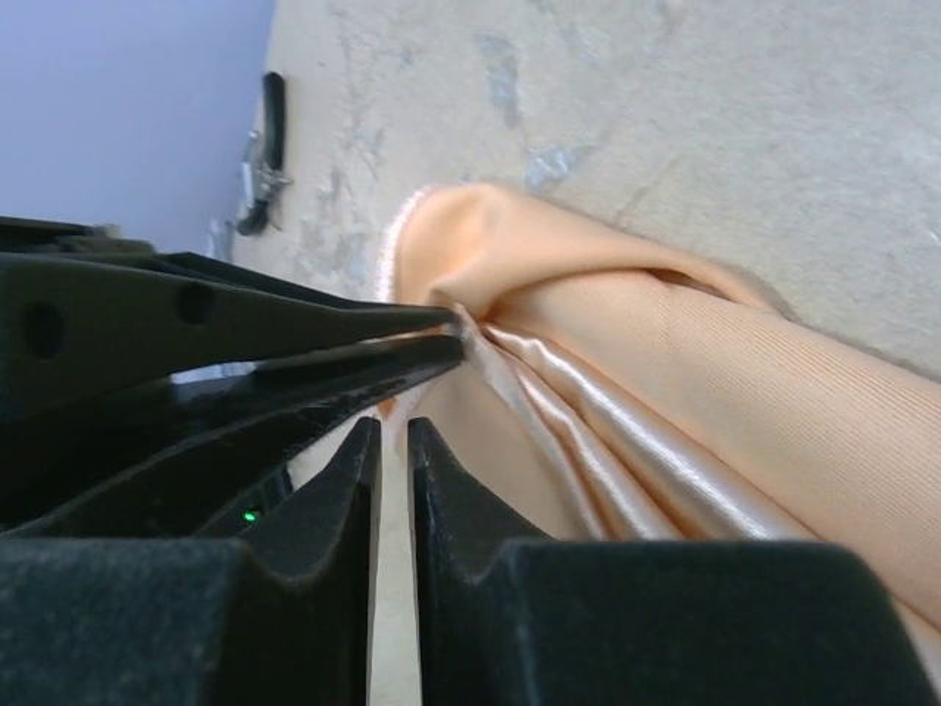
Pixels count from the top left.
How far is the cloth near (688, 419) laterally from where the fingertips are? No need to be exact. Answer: right: 6 cm
